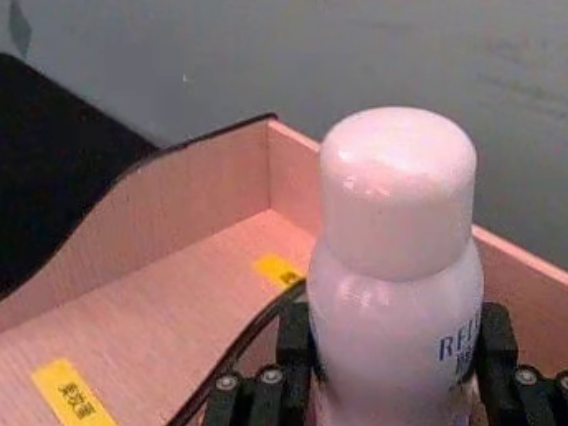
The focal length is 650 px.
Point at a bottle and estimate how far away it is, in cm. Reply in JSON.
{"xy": [400, 255], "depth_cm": 12.6}
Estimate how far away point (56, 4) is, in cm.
66.7
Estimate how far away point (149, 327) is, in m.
0.28
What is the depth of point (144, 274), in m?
0.31
